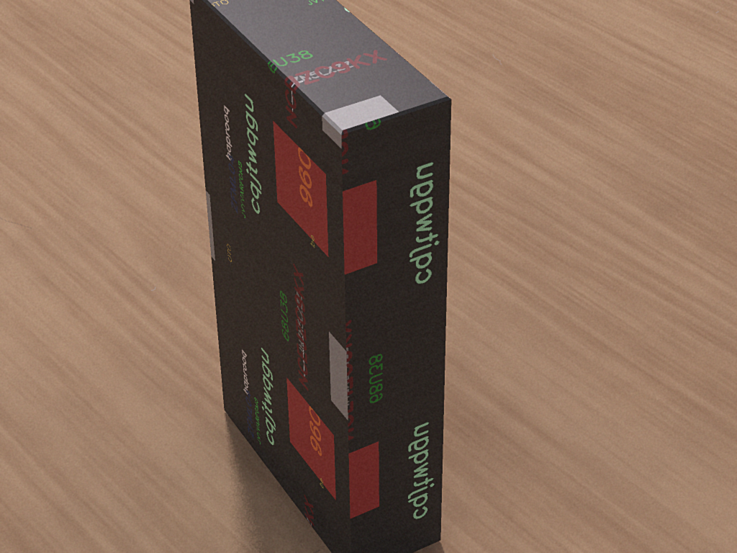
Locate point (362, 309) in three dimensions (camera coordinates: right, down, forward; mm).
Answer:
(-2, 10, 494)

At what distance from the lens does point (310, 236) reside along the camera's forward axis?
0.496 m

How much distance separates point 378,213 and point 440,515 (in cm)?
13.7

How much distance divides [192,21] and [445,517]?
0.632 feet

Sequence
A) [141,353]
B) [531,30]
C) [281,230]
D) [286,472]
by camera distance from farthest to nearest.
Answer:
[531,30] → [141,353] → [286,472] → [281,230]

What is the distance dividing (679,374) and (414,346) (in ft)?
0.545

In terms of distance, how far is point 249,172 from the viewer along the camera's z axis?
52.4 cm

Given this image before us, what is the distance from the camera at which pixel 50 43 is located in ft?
2.772

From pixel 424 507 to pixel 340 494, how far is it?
33 mm

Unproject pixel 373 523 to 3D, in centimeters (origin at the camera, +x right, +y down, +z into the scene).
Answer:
(0.2, 8.1, 55.2)

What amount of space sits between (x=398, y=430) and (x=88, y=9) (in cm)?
41.7

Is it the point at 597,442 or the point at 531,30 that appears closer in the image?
the point at 597,442

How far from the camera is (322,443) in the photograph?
54.5 centimetres

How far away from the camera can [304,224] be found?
0.498 meters

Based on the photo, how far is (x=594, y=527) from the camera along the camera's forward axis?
58.1 cm

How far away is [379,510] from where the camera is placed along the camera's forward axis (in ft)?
1.804

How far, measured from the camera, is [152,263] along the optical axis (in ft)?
2.300

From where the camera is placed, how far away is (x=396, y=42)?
2.764 feet

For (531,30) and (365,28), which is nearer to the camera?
(365,28)

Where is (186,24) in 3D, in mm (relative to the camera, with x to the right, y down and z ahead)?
(-93, -129, 859)

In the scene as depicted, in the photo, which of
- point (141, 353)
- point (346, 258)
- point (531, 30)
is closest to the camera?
point (346, 258)

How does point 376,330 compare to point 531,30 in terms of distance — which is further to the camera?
point 531,30

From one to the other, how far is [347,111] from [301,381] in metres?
0.116
